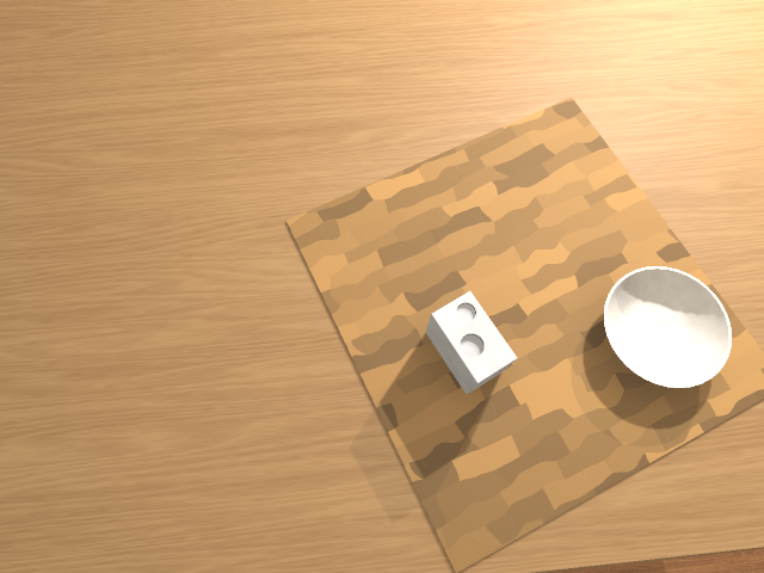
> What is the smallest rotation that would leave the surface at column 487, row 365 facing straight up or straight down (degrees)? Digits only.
0
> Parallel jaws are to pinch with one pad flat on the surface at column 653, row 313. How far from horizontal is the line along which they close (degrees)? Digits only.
90
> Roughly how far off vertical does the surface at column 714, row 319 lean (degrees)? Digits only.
34
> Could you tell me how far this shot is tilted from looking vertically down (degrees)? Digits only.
20
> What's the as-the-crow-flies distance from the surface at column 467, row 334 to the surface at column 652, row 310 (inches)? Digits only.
9
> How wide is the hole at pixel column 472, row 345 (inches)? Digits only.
1
